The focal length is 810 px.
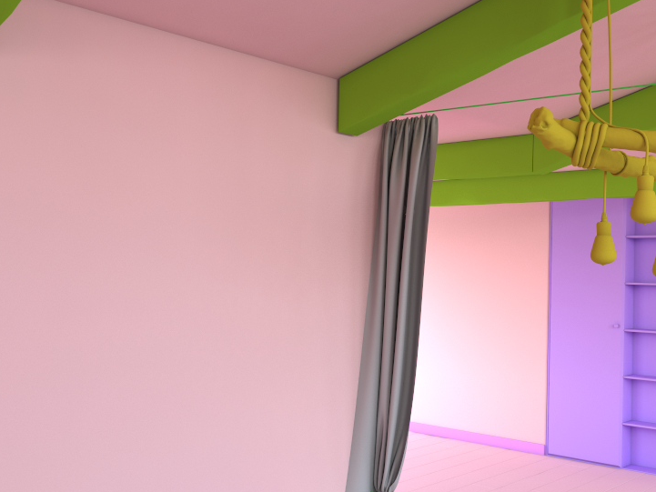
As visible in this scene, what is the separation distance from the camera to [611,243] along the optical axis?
322 centimetres

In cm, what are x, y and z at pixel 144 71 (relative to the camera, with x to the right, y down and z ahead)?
(-75, -71, 334)

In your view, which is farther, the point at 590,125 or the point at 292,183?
the point at 292,183

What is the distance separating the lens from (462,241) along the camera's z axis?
30.7 feet

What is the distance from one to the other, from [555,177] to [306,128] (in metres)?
4.35

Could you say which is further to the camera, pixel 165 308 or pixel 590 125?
pixel 165 308

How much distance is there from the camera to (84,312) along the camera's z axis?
3.13m

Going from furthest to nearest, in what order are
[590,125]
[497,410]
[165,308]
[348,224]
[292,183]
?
[497,410]
[348,224]
[292,183]
[165,308]
[590,125]

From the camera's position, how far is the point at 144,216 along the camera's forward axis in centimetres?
333

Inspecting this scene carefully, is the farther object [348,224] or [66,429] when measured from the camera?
[348,224]

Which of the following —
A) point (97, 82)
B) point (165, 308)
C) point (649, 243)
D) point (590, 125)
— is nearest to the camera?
point (590, 125)

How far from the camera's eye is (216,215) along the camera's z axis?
3.61m

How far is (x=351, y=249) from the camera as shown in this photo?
426 centimetres

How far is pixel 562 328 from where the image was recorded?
8435 mm

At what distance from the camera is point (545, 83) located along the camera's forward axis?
15.6 ft

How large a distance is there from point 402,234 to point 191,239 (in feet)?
4.30

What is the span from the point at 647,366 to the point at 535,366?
1.16m

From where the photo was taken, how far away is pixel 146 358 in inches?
131

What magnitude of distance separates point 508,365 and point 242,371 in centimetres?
576

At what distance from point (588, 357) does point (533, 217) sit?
161 cm

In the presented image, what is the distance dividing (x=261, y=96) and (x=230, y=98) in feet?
0.62

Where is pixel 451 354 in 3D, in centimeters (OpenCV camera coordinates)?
(145, 127, 941)

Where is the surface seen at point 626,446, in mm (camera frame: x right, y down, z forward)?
(3036, 2036, 8062)
